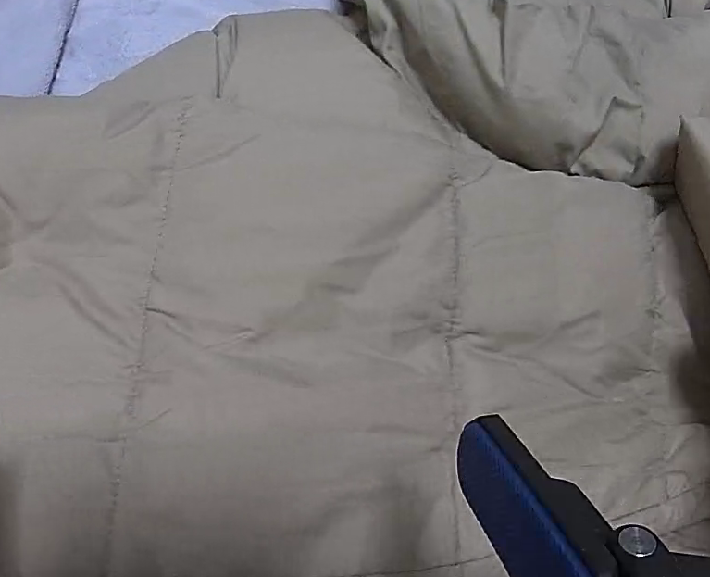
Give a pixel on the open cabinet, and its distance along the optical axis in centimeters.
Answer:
I can't see the open cabinet here.
